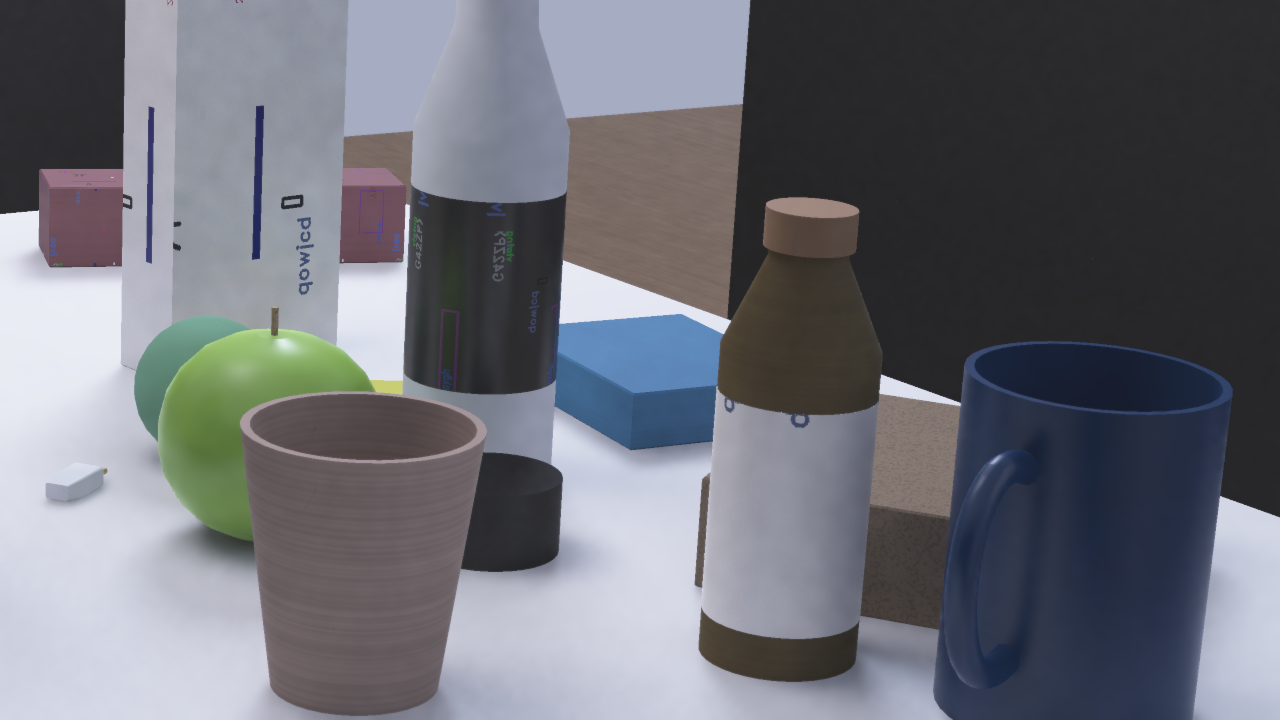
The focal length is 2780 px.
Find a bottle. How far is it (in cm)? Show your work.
Position in the image: (792, 456)
Endpoints: (774, 680), (813, 198)
Apparent span = √((813 - 774)² + (680 - 198)²) = 484 px
True span ≈ 15.7 cm
Distance = focal length · true span / apparent span = 2780 · 15.7 / 484 = 90.2 cm
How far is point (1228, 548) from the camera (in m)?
1.067
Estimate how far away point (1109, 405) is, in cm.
91.4
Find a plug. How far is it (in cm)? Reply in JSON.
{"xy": [75, 482], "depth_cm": 103.4}
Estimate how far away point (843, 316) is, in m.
0.884
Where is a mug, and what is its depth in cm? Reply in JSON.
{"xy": [1080, 534], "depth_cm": 84.3}
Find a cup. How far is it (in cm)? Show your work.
Position in the image: (359, 542)
Endpoints: (255, 553), (463, 553)
Apparent span = 463 - 255 = 208 px
True span ≈ 6.4 cm
Distance = focal length · true span / apparent span = 2780 · 6.4 / 208 = 85.5 cm
